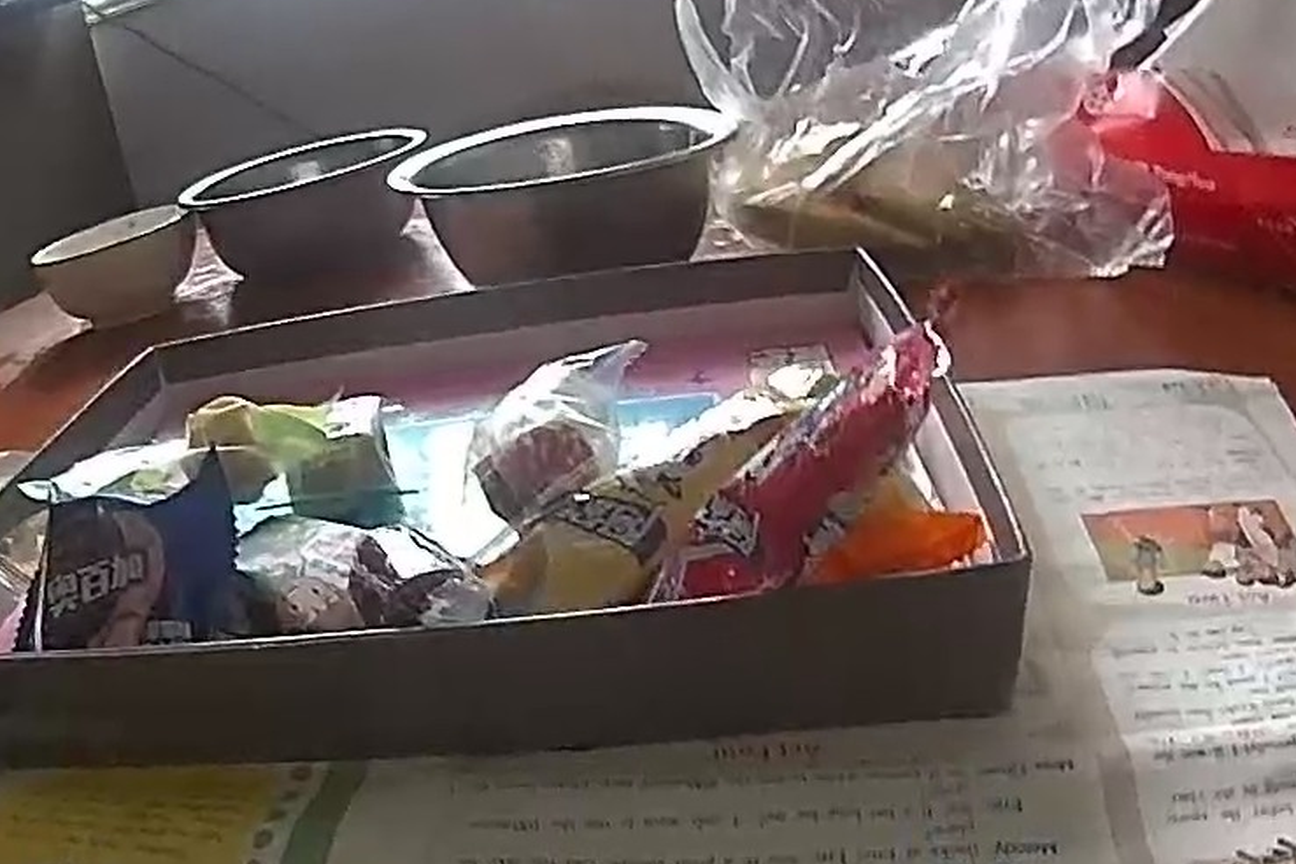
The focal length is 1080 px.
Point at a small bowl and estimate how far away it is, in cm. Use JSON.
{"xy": [591, 191], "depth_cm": 43.9}
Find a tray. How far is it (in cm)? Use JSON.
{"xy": [882, 651], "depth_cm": 21.9}
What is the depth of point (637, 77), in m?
1.33
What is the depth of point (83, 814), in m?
0.25
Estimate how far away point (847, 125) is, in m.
0.43
